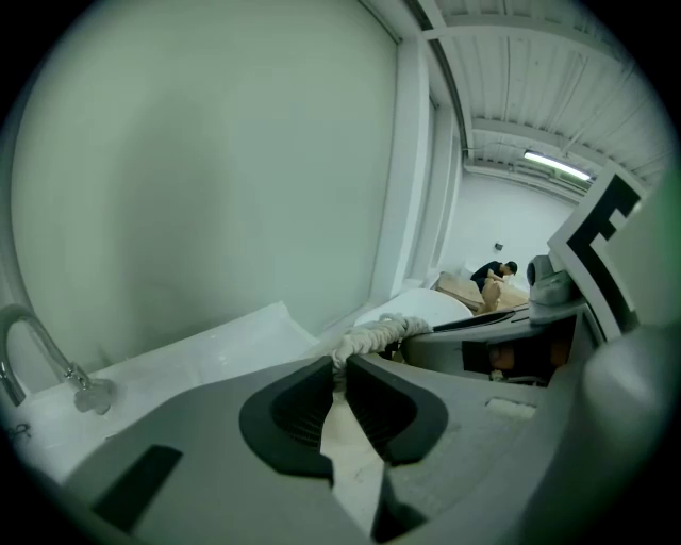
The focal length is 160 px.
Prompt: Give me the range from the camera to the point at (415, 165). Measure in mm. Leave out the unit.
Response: 825

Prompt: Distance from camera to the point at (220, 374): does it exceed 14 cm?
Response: yes

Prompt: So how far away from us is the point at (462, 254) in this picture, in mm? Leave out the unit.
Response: 3147

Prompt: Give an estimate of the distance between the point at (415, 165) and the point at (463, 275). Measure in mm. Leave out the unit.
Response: 3060

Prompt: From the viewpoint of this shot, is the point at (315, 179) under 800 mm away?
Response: yes

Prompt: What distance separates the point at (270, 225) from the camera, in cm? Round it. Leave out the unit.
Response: 48

